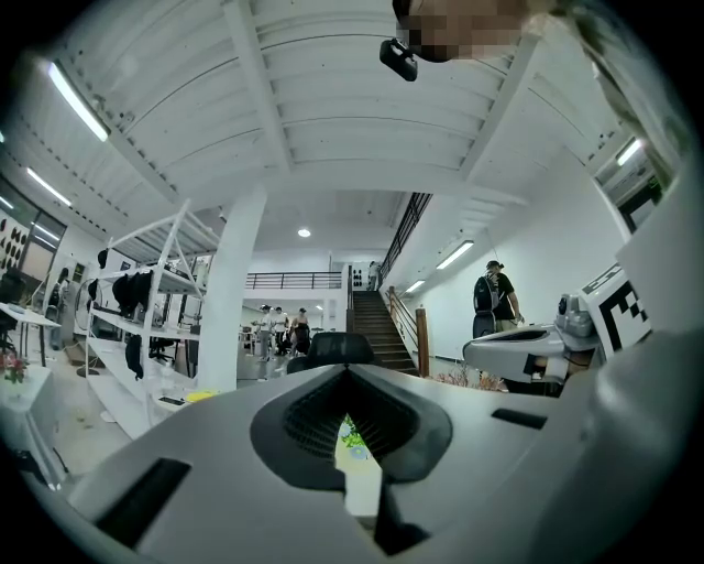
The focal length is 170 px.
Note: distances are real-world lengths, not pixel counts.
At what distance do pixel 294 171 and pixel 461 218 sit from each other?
258.1 centimetres

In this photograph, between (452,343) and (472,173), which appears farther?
(452,343)

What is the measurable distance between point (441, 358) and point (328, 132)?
206.99 inches

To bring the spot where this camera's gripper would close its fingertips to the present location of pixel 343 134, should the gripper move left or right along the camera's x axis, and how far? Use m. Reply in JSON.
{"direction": "left", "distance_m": 0.067}

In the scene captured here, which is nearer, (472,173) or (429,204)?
(472,173)

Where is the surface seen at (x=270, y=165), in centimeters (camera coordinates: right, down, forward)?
(-91.4, -133.7, 157.4)

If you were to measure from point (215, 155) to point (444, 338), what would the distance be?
5701 millimetres

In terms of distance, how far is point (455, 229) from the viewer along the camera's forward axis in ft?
8.584

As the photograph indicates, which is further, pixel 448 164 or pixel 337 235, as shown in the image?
pixel 337 235

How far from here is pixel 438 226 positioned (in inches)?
100.26

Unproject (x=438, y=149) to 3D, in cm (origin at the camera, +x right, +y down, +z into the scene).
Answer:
(93.3, -140.6, 136.0)

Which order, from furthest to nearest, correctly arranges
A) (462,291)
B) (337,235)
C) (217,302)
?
(337,235)
(462,291)
(217,302)

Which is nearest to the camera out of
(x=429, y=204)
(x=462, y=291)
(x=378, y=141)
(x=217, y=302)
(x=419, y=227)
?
(x=217, y=302)

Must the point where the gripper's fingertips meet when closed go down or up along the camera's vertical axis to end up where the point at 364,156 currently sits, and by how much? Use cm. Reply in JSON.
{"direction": "up", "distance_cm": 140.3}

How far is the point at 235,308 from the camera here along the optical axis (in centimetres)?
124.7

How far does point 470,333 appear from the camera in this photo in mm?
3064

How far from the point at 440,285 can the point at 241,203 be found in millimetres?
4763

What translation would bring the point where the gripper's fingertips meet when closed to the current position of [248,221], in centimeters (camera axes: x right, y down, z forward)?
(-98.9, -63.6, 130.1)

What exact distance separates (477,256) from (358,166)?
9.654 feet

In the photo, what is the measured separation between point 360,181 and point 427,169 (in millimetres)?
804

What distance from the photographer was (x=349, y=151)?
1.479 m

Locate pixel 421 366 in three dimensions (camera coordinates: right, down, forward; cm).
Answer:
(130.4, 152.4, 270.1)

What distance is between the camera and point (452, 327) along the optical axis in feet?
12.191

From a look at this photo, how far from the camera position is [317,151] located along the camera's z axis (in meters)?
1.469

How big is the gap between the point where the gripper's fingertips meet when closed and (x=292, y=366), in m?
0.797

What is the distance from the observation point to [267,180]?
5.167 ft

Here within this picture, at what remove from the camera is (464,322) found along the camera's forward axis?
10.792 ft
